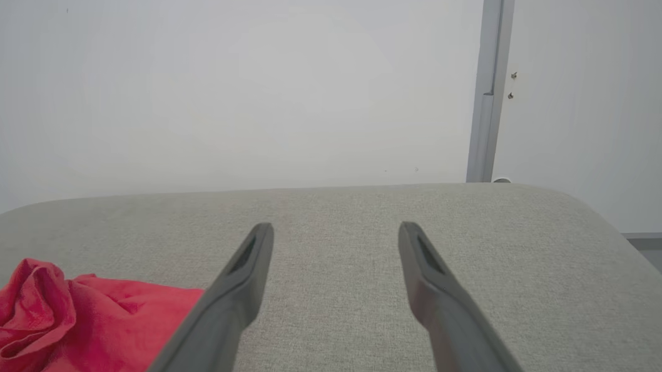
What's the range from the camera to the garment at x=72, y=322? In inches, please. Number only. 8.7
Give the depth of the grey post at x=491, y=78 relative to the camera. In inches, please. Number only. 23.6
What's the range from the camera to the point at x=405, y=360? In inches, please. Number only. 9.4
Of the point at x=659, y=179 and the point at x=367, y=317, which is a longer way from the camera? point at x=659, y=179
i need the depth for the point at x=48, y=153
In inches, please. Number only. 28.5
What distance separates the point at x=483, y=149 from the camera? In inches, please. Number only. 26.0
